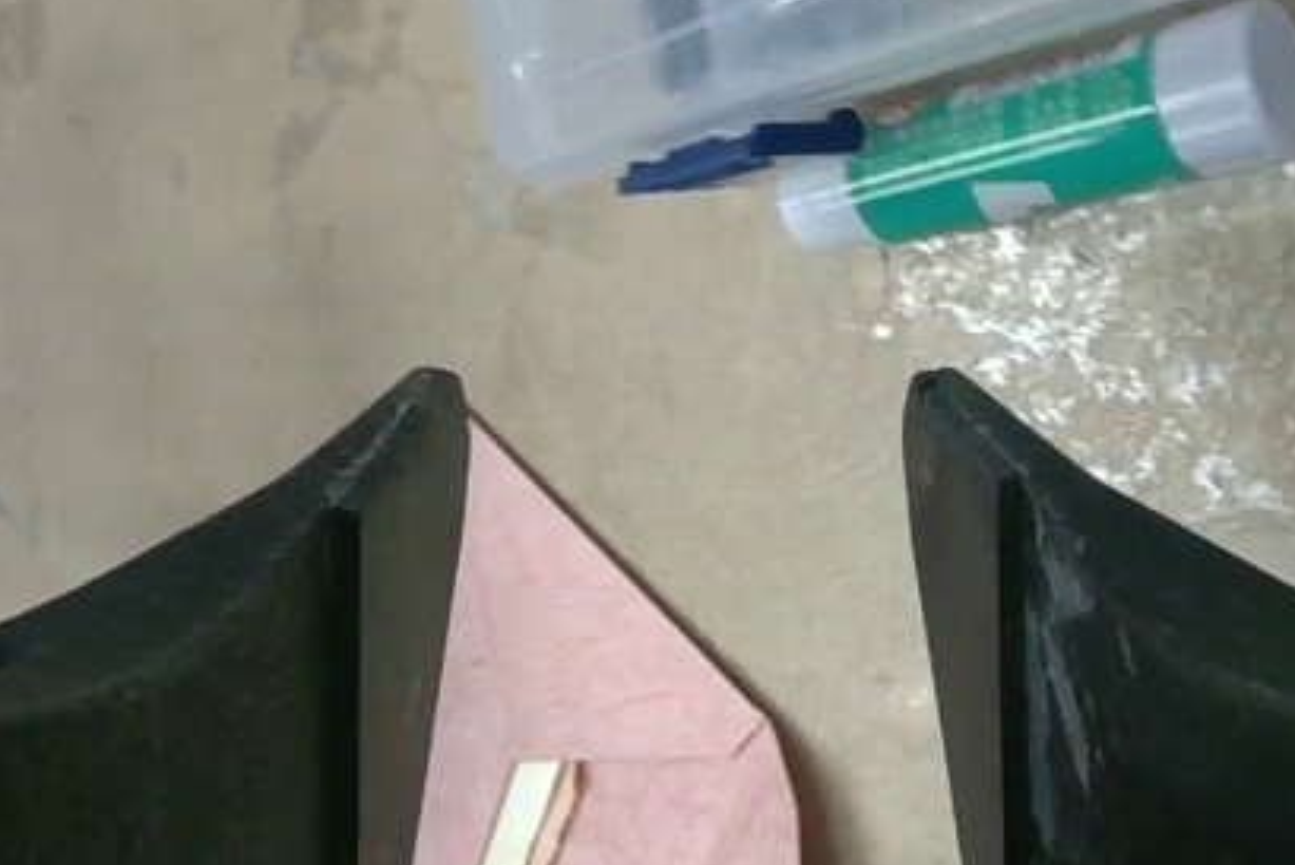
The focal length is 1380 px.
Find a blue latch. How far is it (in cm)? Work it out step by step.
Location: (717, 160)
Edges: (617, 182), (861, 126)
Apparent span = sqrt((861 - 617)^2 + (182 - 126)^2) = 250 px
True span: about 3.4 cm
Depth = focal length * true span / apparent span = 1380 * 3.4 / 250 = 18.8 cm
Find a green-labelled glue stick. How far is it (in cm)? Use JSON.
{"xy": [1192, 106], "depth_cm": 16.0}
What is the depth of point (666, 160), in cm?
18.8
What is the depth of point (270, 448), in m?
0.36
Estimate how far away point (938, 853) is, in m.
0.22
